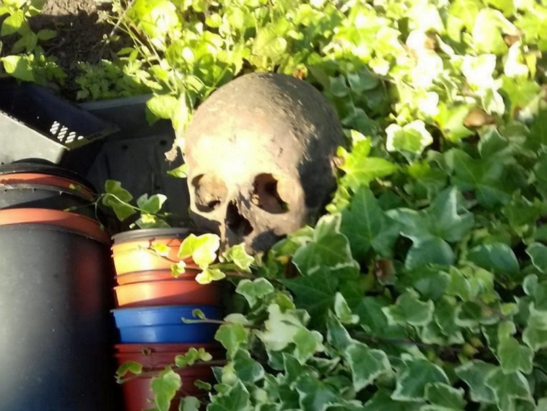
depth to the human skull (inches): 32.4
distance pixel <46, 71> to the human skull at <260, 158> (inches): 14.0
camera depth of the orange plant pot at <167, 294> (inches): 32.9
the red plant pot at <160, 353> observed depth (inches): 32.4
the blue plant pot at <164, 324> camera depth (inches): 32.5
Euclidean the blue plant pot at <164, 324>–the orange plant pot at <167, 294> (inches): 1.1
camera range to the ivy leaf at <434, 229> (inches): 30.7
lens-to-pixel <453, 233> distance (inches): 30.6
